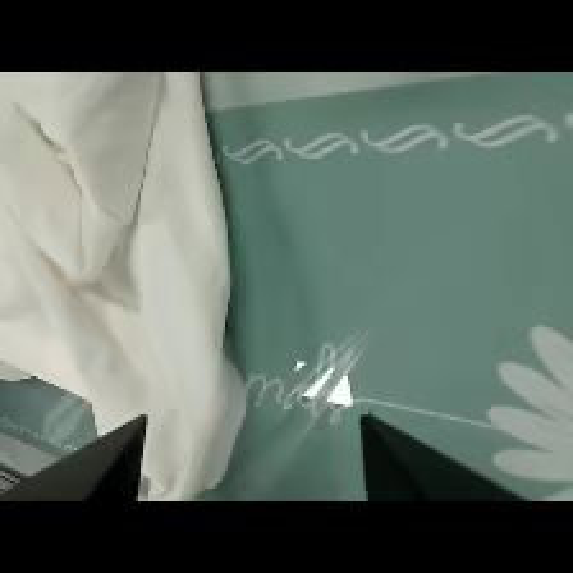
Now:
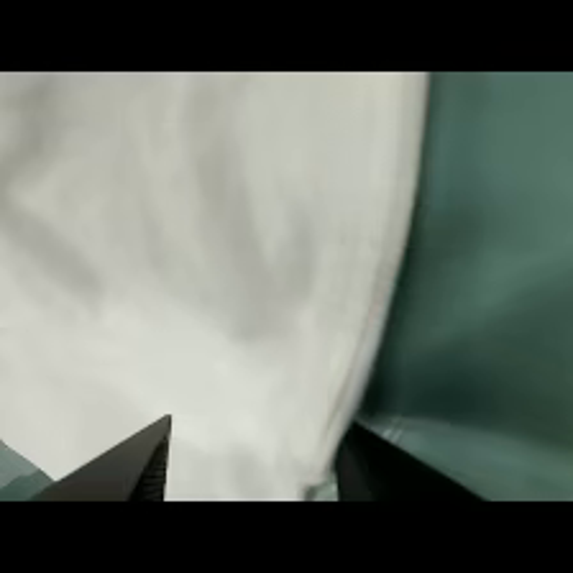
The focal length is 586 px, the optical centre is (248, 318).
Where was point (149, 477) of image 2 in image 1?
on the gripper
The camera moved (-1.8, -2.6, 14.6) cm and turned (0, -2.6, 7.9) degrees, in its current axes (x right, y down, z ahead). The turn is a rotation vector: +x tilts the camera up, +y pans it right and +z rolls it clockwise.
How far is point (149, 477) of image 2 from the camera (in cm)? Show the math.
Match in image 1: it moves with the camera, so can't triangulate
Depth by eye ~ 16.4 cm
